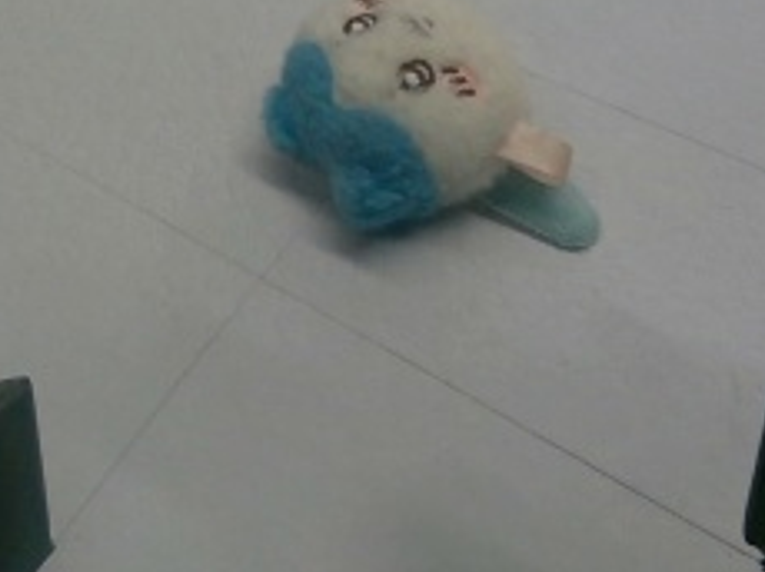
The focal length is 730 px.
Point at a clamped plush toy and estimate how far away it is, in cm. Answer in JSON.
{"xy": [394, 101], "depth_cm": 16.1}
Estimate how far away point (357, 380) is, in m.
0.169
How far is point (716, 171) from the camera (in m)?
0.184
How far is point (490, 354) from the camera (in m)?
0.168
